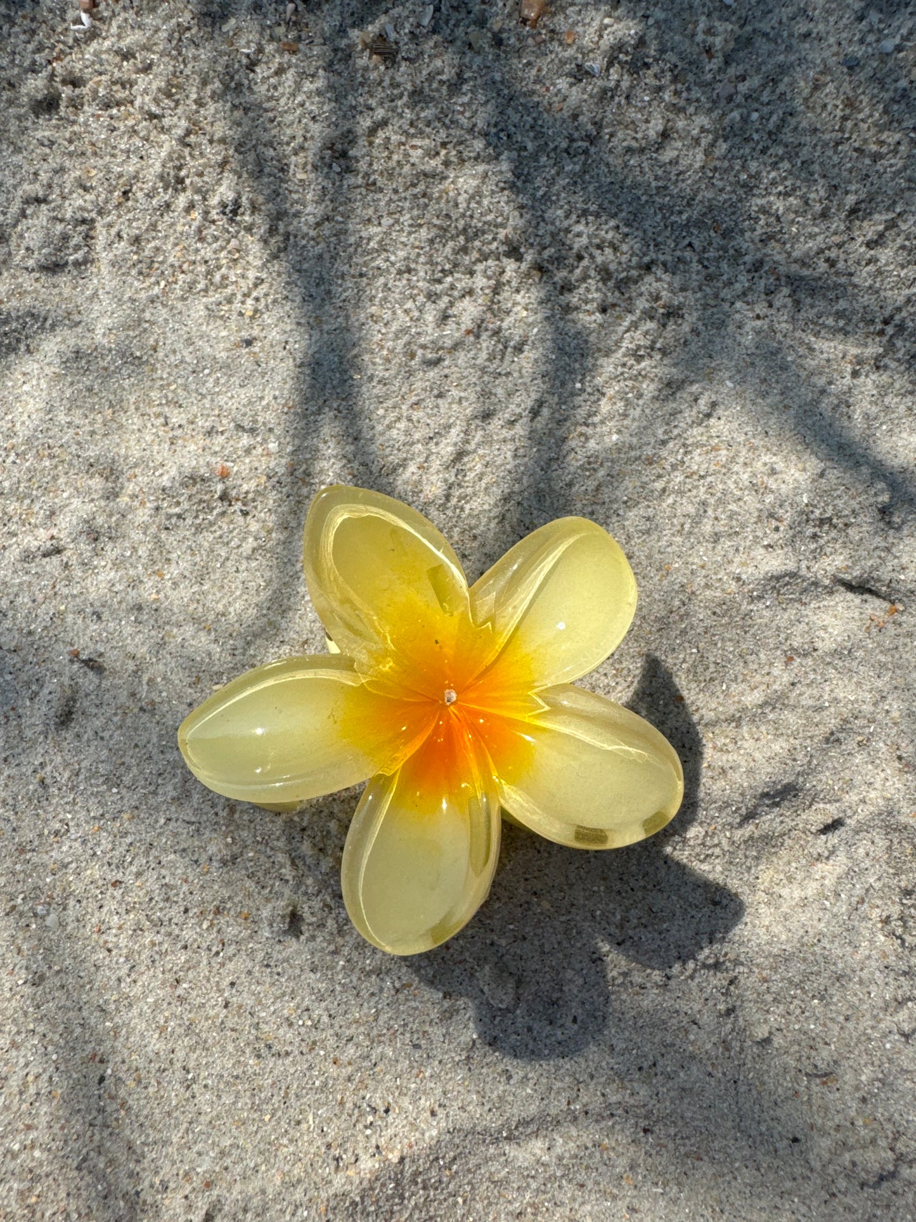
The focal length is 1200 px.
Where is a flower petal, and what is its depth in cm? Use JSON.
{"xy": [298, 731], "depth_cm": 18.6}
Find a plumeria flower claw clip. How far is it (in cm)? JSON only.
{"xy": [442, 710], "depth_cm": 18.9}
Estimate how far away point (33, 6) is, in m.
0.216
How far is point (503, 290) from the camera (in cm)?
22.1
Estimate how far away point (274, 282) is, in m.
0.222
